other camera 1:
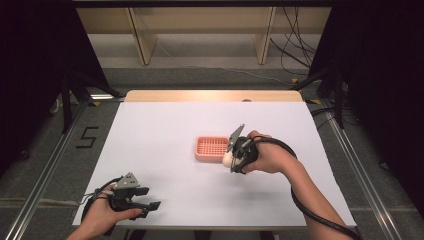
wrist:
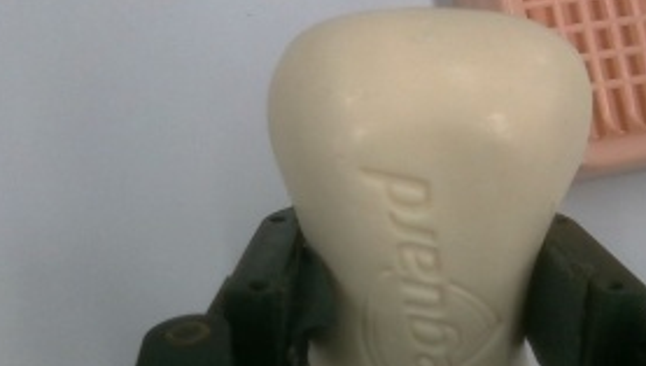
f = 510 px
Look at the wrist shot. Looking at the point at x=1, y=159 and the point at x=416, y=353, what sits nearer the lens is the point at x=416, y=353.
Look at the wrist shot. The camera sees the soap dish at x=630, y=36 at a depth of 0.151 m.
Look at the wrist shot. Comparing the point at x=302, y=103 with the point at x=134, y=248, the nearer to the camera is the point at x=302, y=103.
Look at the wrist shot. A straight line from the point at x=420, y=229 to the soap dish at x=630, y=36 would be 0.122 m long.
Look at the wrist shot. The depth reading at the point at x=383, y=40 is 0.077 m.
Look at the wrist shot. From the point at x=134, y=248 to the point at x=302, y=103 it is 0.109 m.
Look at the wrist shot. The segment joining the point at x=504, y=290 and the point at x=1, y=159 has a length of 0.160 m.
